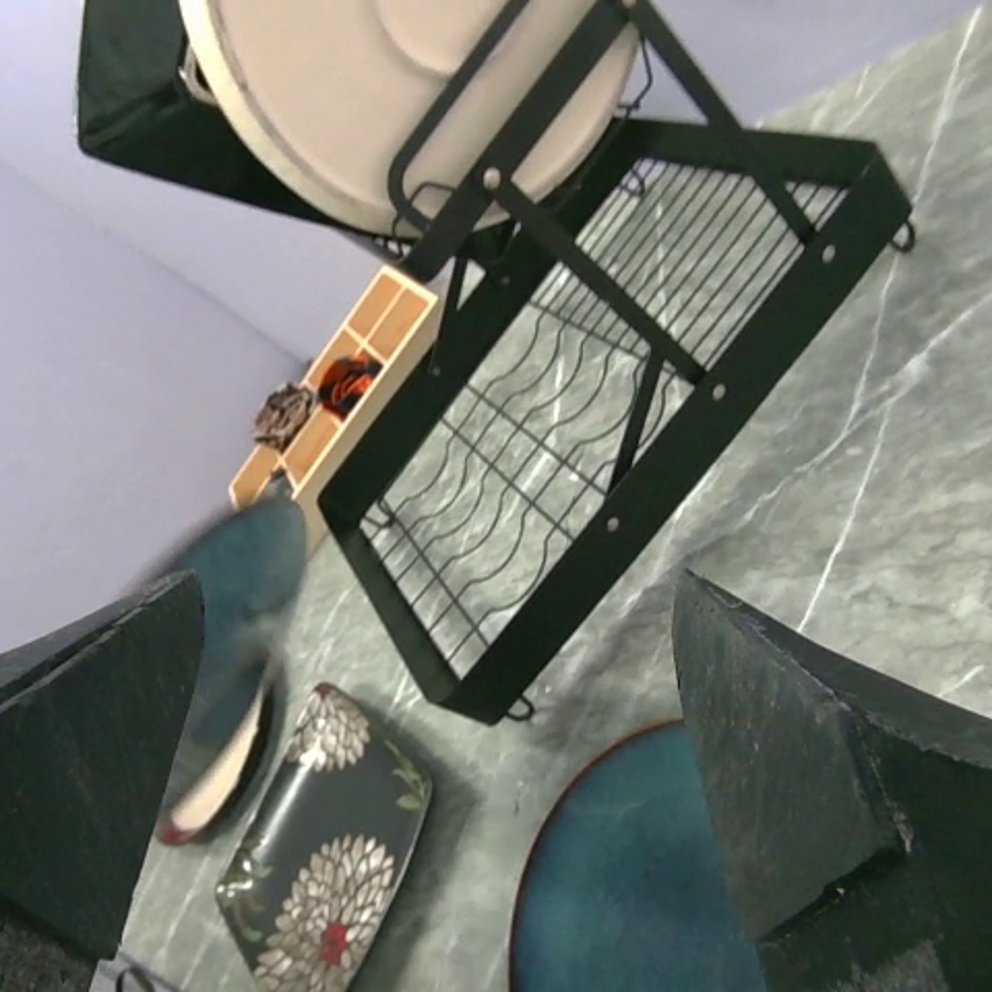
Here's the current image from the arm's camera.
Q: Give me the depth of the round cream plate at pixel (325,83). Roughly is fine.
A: 13 inches
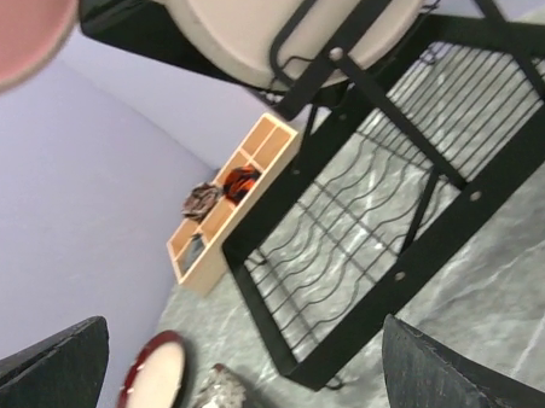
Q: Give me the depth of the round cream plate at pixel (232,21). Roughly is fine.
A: 12 inches
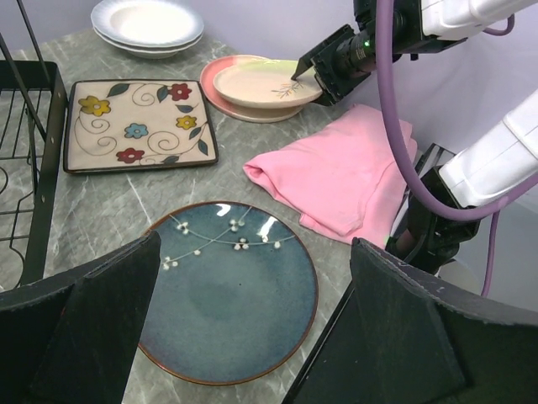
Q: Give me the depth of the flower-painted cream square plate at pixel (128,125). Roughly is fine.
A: 20 inches
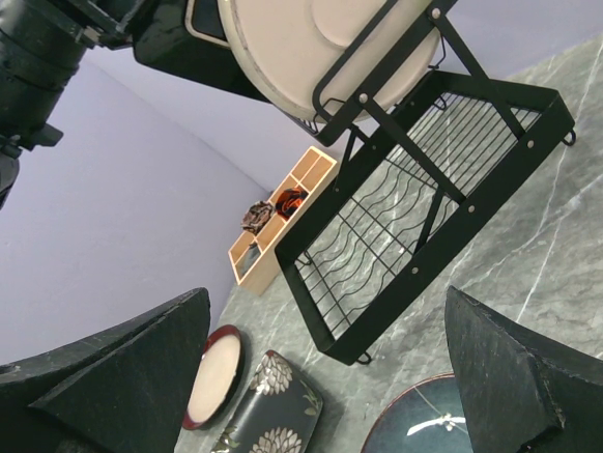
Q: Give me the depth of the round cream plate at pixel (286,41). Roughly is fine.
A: 13 inches
